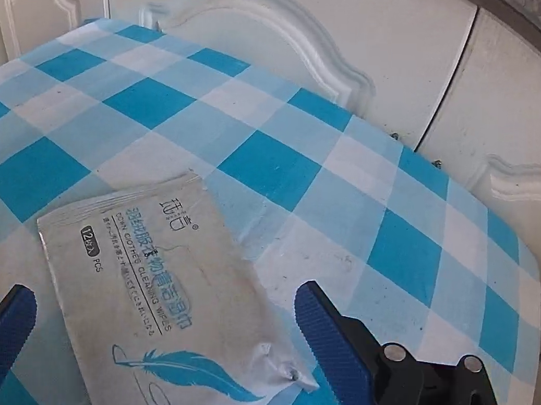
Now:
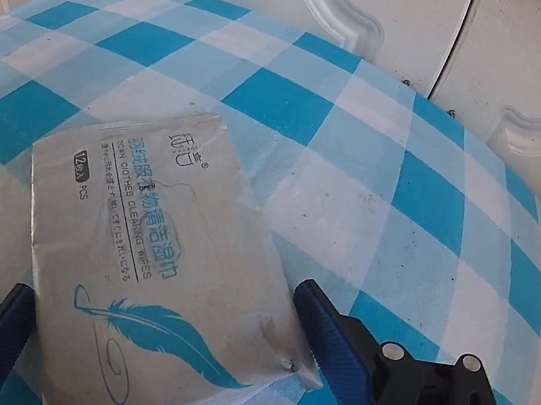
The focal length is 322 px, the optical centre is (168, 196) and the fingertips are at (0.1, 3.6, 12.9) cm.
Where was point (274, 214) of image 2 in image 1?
[261, 274]
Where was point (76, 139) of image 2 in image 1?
[81, 213]
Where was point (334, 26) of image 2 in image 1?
[328, 81]
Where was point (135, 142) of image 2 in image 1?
[132, 213]
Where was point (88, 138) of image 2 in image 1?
[90, 212]
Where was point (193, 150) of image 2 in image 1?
[183, 215]
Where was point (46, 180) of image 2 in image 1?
[60, 257]
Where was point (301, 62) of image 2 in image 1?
[294, 121]
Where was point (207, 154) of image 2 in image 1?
[195, 217]
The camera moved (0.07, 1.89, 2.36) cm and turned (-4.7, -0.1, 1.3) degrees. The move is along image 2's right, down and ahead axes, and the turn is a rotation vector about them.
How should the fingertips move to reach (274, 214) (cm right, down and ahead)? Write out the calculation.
Match in image 1: (261, 274)
Lens distortion: too large to triangulate
Estimated depth: about 13.7 cm
Right of the camera: about 4.7 cm
Down from the camera: about 0.8 cm
Offset = (right, down, depth) - fingertips = (4.7, 0.8, 13.7) - (0.1, 3.6, 12.9) = (4.6, -2.8, 0.8) cm
Between the fingers? no
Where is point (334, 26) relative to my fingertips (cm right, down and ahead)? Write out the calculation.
Match in image 1: (328, 81)
Lens distortion: too large to triangulate
Estimated depth: about 23.3 cm
Right of the camera: about 15.0 cm
Down from the camera: about -15.5 cm
Offset = (right, down, depth) - fingertips = (15.0, -15.5, 23.3) - (0.1, 3.6, 12.9) = (14.9, -19.1, 10.4) cm
Between the fingers? no
